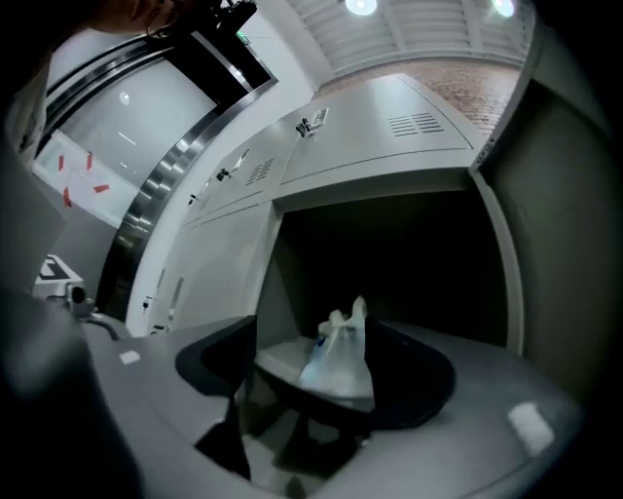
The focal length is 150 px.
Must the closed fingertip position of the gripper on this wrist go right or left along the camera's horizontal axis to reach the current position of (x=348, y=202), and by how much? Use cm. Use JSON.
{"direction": "right", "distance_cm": 5.3}

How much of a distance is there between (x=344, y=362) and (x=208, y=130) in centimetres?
111.1

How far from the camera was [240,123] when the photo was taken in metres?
0.793

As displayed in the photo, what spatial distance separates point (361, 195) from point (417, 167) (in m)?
0.067

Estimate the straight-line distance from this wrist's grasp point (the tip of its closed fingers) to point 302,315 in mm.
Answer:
193

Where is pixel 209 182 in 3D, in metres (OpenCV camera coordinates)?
(-0.453, -0.287, 0.548)

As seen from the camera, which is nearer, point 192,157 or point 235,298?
point 235,298

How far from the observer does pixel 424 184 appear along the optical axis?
0.404ft

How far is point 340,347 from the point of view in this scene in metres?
0.135

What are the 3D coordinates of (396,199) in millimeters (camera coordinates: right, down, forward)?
(96, -54, 149)

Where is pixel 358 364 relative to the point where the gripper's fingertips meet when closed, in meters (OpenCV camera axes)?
(0.053, 0.060, 0.010)

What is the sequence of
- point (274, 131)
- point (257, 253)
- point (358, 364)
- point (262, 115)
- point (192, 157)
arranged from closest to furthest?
point (358, 364), point (257, 253), point (274, 131), point (192, 157), point (262, 115)

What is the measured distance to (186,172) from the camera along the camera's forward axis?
540mm

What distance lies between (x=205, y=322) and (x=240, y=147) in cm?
68.2

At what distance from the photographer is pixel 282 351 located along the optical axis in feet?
0.623

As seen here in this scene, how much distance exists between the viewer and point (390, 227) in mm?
203

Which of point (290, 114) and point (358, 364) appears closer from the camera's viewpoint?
point (358, 364)

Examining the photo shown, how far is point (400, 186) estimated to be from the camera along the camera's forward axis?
136 millimetres

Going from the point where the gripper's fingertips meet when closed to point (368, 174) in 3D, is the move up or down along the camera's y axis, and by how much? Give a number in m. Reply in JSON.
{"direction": "up", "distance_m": 0.132}

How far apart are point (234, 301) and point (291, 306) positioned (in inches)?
4.45

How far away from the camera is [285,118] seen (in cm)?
42.1

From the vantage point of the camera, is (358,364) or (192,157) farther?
(192,157)

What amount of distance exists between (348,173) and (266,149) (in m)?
0.302

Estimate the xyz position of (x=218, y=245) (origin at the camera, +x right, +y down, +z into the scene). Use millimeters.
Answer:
(-170, -4, 243)

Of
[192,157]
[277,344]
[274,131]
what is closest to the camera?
[277,344]

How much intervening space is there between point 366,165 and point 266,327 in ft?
0.833

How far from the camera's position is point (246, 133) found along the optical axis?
2.759 ft
